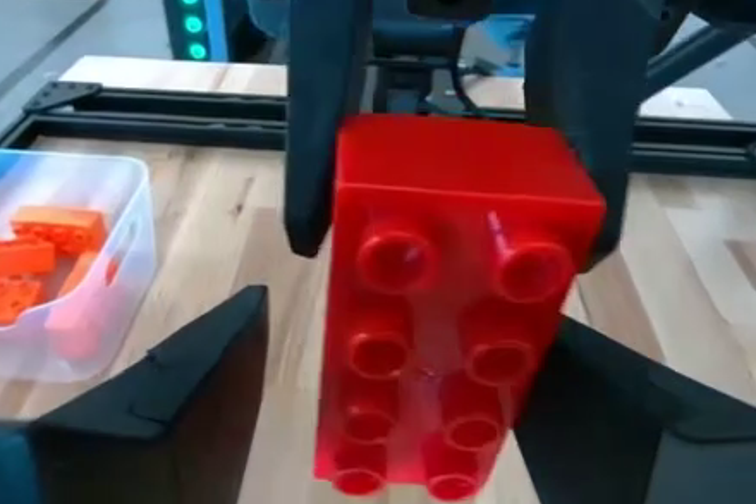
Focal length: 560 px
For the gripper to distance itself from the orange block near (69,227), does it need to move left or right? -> Right.
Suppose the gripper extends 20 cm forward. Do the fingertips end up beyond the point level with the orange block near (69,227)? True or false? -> False.
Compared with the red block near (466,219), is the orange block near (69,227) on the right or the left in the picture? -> Left.
